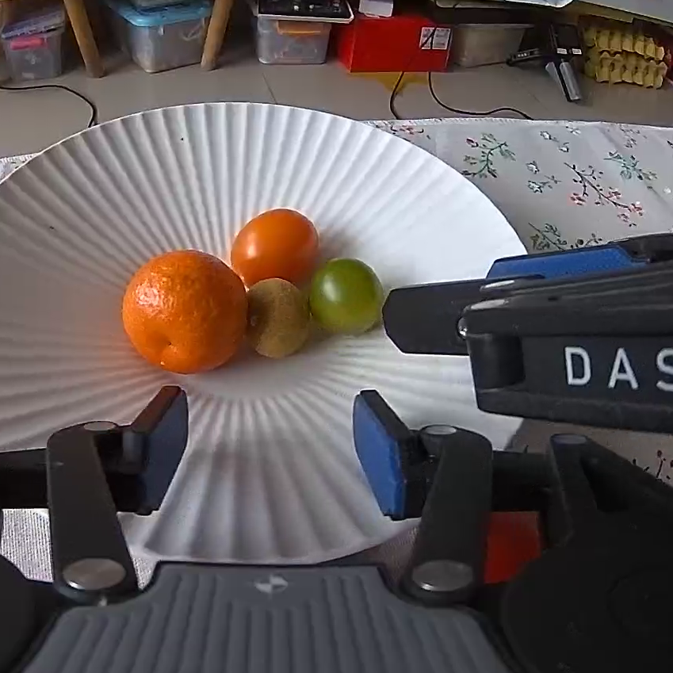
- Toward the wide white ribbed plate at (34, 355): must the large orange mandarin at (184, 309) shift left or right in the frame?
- left
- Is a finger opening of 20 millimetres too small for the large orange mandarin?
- yes
